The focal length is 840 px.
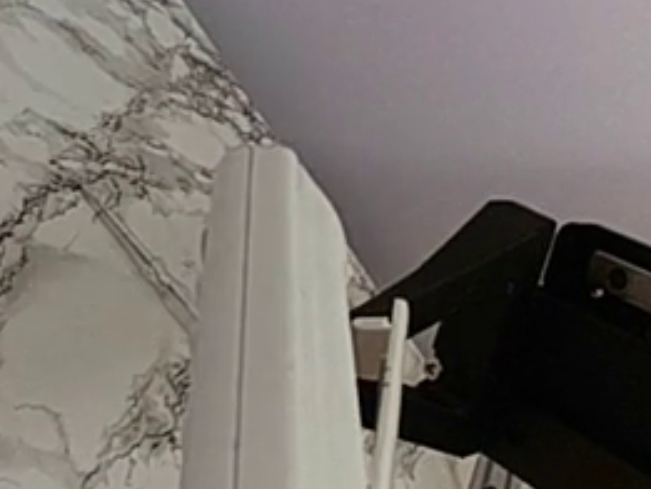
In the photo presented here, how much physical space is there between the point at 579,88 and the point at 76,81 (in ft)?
1.375

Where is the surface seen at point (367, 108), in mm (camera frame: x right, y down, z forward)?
(38, -120, 741)

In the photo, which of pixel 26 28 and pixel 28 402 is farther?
pixel 26 28

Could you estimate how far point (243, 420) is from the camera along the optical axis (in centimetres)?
8.9

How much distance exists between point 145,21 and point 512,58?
0.309 m

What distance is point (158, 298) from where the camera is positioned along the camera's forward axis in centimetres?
44.2

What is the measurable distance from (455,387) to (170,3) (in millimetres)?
566

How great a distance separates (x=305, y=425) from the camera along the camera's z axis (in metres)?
0.090

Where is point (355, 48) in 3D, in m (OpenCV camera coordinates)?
(0.027, -0.173, 0.735)

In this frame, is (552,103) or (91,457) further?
(552,103)

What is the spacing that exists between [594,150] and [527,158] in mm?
59

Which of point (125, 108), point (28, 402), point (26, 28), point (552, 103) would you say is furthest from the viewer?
point (552, 103)

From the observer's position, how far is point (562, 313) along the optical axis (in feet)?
0.687

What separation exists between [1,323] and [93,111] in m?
0.193

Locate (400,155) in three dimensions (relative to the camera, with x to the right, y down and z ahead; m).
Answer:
(0.066, -0.078, 0.741)

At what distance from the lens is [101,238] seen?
424 mm

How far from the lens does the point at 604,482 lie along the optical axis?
0.195 meters

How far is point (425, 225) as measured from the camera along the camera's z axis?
0.747 m

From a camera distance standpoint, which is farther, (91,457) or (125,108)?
(125,108)

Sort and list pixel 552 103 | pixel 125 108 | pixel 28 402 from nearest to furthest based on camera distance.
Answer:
pixel 28 402, pixel 125 108, pixel 552 103

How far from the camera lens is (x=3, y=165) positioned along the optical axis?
0.388 m

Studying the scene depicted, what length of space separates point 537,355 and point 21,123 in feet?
1.022

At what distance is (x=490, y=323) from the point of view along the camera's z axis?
0.203 meters
